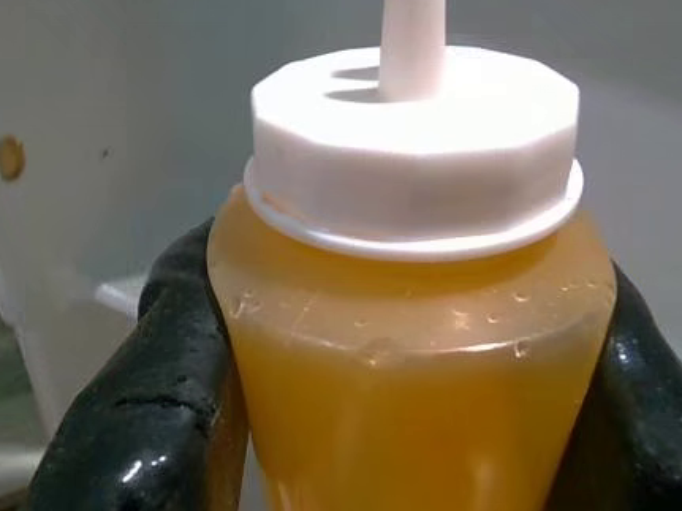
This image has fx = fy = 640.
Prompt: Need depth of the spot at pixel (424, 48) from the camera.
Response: 6.1 centimetres

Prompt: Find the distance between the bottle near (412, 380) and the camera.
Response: 5.7 centimetres

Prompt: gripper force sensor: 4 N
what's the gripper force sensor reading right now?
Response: it's reading 4 N

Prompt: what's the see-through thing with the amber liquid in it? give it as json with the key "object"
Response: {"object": "squeeze bottle"}

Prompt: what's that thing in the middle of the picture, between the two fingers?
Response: it's a squeeze bottle with a white cap.

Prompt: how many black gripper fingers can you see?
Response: there are two black gripper fingers.

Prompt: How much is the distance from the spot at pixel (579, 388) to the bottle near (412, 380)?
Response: 1.8 centimetres

